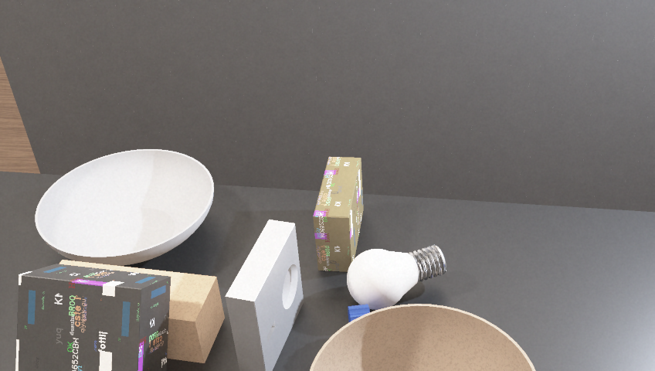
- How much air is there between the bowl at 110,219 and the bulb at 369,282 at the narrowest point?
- 13.9 cm
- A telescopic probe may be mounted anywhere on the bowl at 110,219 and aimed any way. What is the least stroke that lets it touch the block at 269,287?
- 8.7 cm
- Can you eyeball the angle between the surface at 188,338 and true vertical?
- 0 deg
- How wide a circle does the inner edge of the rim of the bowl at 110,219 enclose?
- 15.5 cm
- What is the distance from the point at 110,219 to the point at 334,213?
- 23.9 cm
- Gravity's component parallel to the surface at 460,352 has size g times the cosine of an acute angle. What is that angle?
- 29 deg
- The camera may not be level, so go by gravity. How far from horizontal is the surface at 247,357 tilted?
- 90 deg
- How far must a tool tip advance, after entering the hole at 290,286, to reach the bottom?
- 0.5 cm
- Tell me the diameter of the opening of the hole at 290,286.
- 3.5 cm
